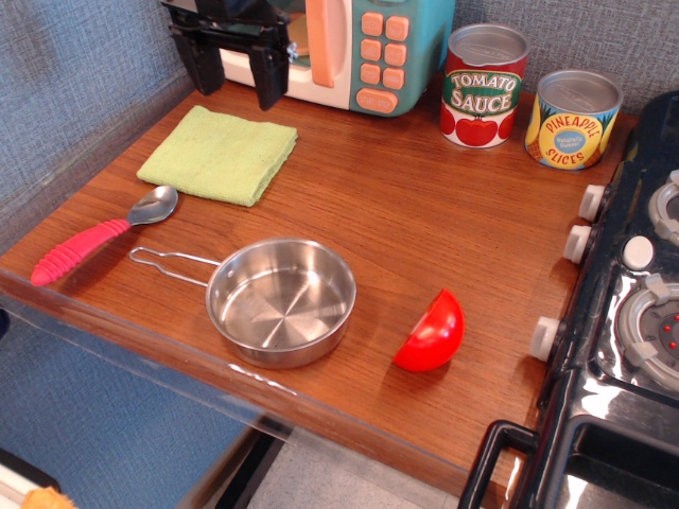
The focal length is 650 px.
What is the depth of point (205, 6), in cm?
42.2
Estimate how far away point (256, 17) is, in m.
0.417
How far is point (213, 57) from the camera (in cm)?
47.7
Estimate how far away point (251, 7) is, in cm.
42.7
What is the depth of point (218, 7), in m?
0.417
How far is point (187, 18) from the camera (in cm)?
45.2
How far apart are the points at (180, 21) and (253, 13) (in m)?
0.062
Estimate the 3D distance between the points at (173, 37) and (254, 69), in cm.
7.7
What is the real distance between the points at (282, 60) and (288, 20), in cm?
2.7
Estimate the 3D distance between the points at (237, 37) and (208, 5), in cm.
2.9
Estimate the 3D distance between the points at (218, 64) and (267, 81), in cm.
6.8
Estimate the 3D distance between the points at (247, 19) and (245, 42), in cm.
2.1
